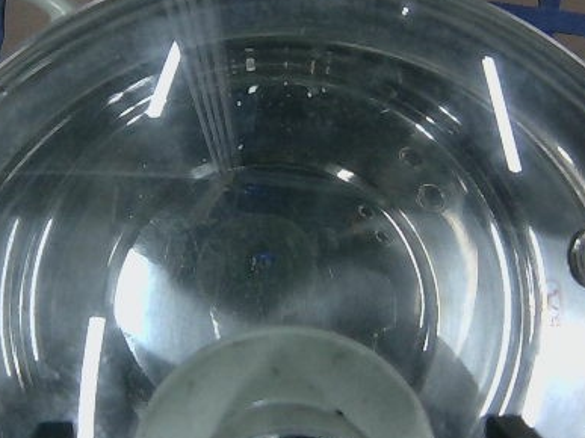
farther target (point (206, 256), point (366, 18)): point (206, 256)
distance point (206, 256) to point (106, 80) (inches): 3.2
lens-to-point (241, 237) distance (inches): 9.7
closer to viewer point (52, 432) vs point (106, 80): point (52, 432)
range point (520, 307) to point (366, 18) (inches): 4.2
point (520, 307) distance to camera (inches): 9.1
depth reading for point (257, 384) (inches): 6.0
